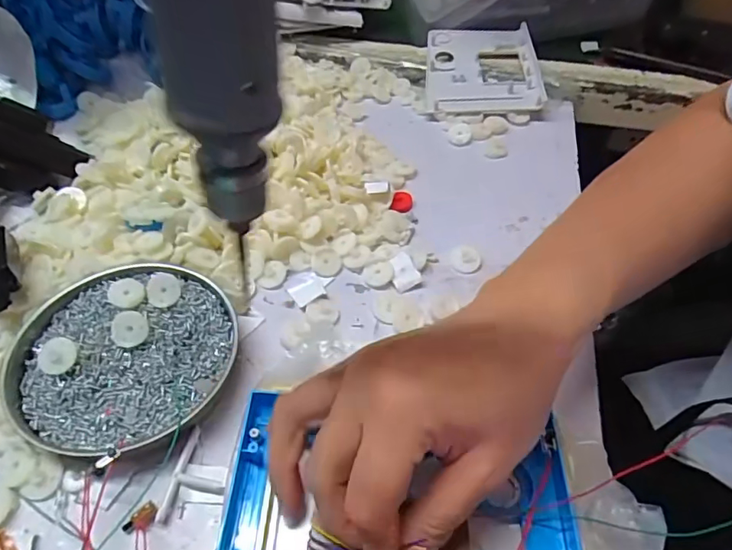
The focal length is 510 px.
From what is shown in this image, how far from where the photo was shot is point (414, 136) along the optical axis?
516 millimetres

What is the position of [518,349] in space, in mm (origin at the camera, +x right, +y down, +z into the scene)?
(63, 31, 210)

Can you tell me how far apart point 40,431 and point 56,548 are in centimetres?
6.6

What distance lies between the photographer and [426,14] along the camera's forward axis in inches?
23.35

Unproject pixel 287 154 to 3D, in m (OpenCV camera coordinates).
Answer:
(-0.066, -0.100, 0.424)

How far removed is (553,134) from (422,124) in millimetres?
132

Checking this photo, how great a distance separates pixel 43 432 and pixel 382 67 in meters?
0.480

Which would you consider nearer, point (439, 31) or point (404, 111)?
point (404, 111)

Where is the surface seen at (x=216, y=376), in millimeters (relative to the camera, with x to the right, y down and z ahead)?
(-97, 66, 327)

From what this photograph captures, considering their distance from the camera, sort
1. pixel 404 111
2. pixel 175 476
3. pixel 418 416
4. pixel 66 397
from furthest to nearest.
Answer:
1. pixel 404 111
2. pixel 66 397
3. pixel 175 476
4. pixel 418 416

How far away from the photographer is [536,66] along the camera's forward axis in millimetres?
561

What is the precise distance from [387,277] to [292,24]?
1.188ft

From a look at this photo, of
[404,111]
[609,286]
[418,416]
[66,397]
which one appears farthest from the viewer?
[404,111]

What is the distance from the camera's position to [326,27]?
59.2cm

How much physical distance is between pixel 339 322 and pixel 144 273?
0.142 meters

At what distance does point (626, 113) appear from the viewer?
0.567 metres

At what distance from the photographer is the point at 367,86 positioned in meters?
0.563

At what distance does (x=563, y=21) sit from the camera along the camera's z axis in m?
0.618

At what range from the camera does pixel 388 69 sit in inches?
22.86

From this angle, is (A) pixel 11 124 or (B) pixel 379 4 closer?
(A) pixel 11 124

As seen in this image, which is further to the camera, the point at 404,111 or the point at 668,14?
the point at 668,14

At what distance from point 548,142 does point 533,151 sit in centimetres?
2.3

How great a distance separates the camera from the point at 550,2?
2.015 ft
